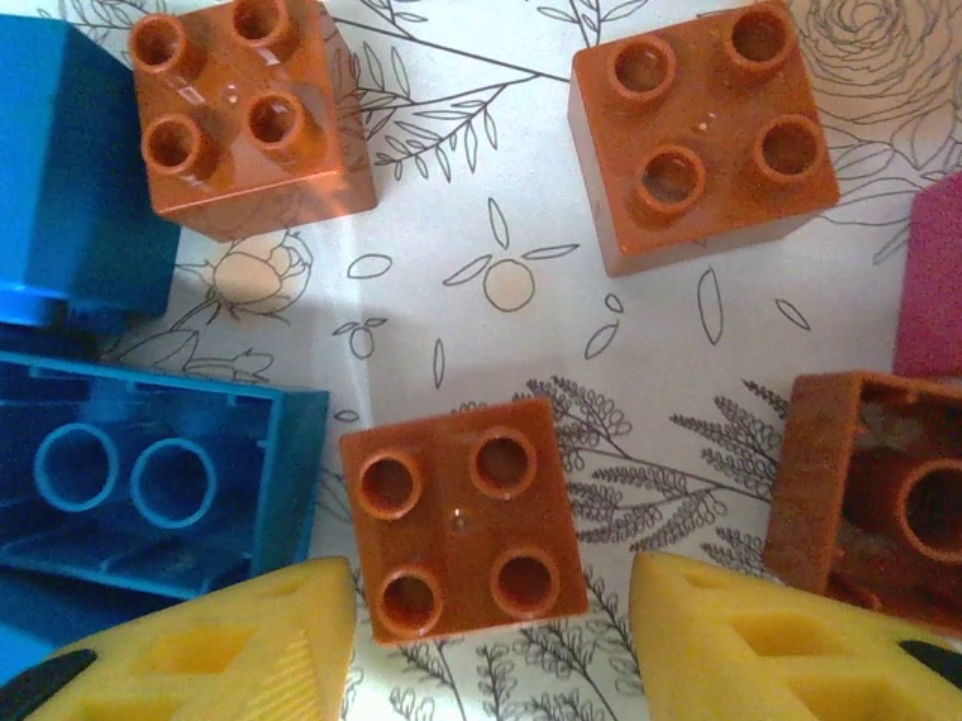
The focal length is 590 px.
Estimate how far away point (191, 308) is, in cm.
11.0
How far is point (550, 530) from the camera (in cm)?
8.2
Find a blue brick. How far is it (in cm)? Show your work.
Position in the image: (87, 254)
Edge pixels: (89, 39), (89, 331)
Apparent size = 331 - 39 = 292 px
Actual size: about 4.4 cm
Distance from the camera = focal length * actual size / apparent size = 590 * 4.4 / 292 = 8.9 cm
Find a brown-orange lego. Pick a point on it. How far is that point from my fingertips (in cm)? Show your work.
Where the fingertips would meet: at (492, 583), depth: about 9.3 cm
Brown-orange lego: at (459, 496), depth: about 8.3 cm
Ahead = object depth - fingertip depth = 8.3 - 9.3 = -1.0 cm
Right of the fingertips: about -0.5 cm
Down from the fingertips: about -1.6 cm
Distance = sqrt(ahead^2 + right^2 + down^2) = sqrt((-1.0)^2 + (-0.5)^2 + (-1.6)^2) = 2.0 cm
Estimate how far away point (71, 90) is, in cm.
8.3
